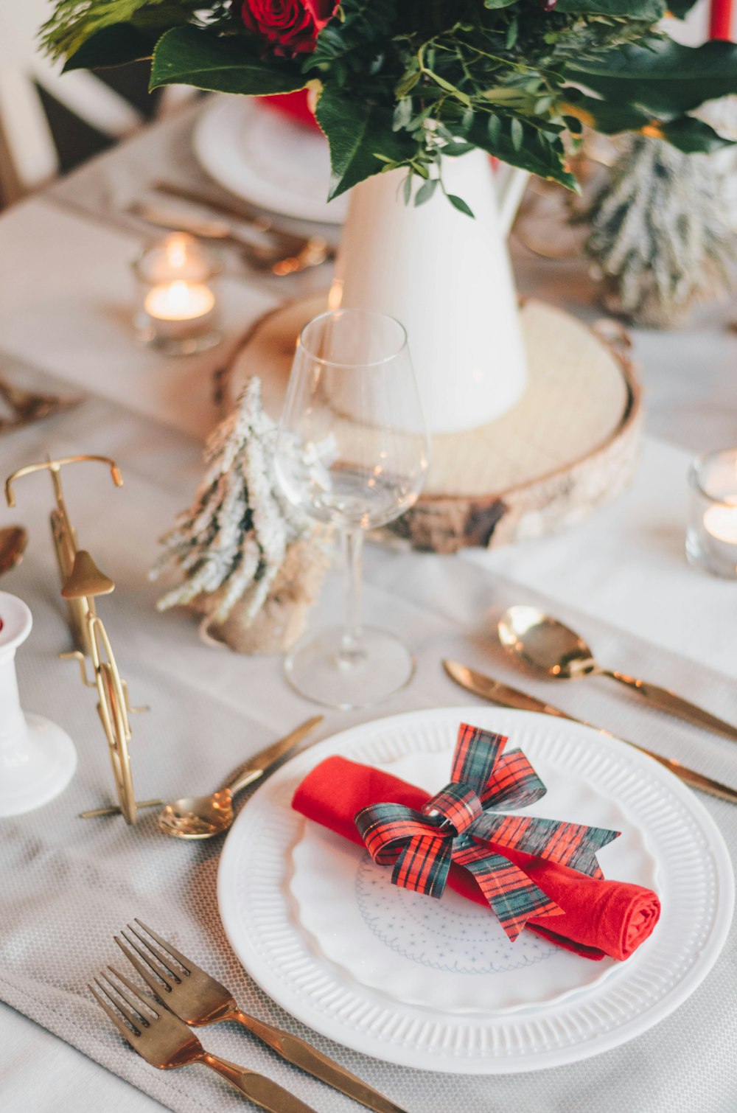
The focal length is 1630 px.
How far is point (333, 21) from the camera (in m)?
0.89
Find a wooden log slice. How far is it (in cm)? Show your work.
Pixel: (511, 447)
Opposite edges: (224, 391), (634, 451)
Size in the image = √((634 − 224)² + (451 − 391)²) = 414 px
Real size ≈ 28.3 cm
Depth = focal length × real size / size in the image = 1630 × 28.3 / 414 = 111.4 cm
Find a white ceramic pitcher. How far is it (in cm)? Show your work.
Pixel: (442, 286)
Opposite edges: (402, 170), (482, 424)
Size in the image = √((482 − 402)² + (424 − 170)²) = 266 px
Real size ≈ 17.2 cm
Depth = focal length × real size / size in the image = 1630 × 17.2 / 266 = 105.4 cm
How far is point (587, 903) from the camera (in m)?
0.80
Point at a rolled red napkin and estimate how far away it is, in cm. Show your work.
Pixel: (573, 890)
Opposite edges: (305, 777), (645, 937)
Size in the image = √((645 − 305)² + (937 − 777)²) = 376 px
Real size ≈ 18.7 cm
Depth = focal length × real size / size in the image = 1630 × 18.7 / 376 = 81.1 cm
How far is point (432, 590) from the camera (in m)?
1.06
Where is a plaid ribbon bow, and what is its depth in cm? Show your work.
Pixel: (480, 826)
Opposite edges: (357, 815), (616, 837)
Size in the image = √((616 − 357)² + (837 − 815)²) = 260 px
Real size ≈ 13.1 cm
Depth = focal length × real size / size in the image = 1630 × 13.1 / 260 = 82.1 cm
